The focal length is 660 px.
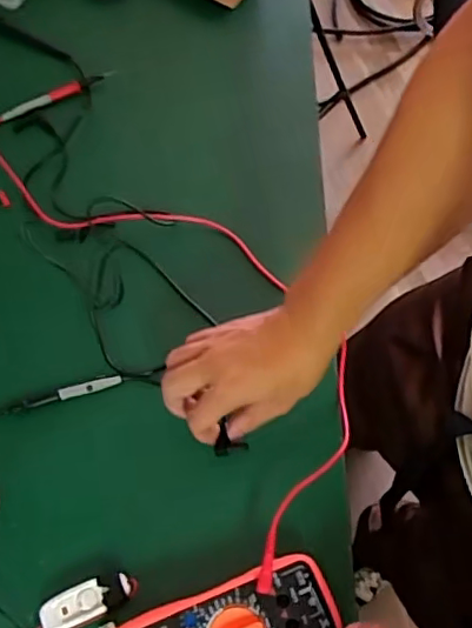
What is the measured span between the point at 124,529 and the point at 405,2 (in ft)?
5.833

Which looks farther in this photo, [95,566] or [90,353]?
[90,353]

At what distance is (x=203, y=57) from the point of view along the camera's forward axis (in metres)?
0.796

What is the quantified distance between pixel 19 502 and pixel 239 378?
231mm

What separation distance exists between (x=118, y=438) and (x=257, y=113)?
0.422 metres

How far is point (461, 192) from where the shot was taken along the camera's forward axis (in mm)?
383

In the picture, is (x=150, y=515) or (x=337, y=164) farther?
(x=337, y=164)

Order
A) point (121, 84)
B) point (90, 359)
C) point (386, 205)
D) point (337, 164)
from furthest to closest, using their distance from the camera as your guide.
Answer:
point (337, 164) > point (121, 84) > point (90, 359) > point (386, 205)

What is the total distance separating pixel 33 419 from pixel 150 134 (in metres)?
0.350

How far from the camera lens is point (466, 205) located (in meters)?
0.393

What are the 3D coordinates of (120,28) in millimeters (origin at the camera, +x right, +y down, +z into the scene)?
(-135, -333, 790)

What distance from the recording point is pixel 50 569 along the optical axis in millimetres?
538

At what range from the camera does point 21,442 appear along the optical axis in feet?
1.900

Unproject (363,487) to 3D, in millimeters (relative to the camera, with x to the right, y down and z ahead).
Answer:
(250, 342, 1281)

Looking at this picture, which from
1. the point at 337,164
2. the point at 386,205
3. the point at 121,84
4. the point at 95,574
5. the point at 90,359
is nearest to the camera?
the point at 386,205

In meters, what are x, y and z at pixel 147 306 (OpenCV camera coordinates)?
(-0.084, -0.007, 0.629)

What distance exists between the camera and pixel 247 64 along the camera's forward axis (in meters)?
0.804

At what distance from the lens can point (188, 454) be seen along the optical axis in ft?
1.936

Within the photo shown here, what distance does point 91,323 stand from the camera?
61.8cm

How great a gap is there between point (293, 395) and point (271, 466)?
103mm

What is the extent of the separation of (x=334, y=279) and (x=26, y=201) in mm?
376

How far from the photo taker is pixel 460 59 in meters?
0.341
